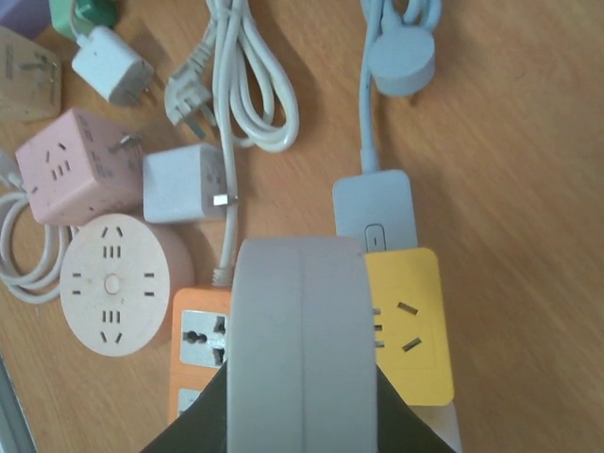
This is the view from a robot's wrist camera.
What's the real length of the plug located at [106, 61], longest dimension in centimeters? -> 6.1 cm.
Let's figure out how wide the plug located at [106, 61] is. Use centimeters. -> 4.0 cm.
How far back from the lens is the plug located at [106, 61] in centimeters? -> 27.2 cm.
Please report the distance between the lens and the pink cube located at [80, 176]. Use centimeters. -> 23.4 cm.
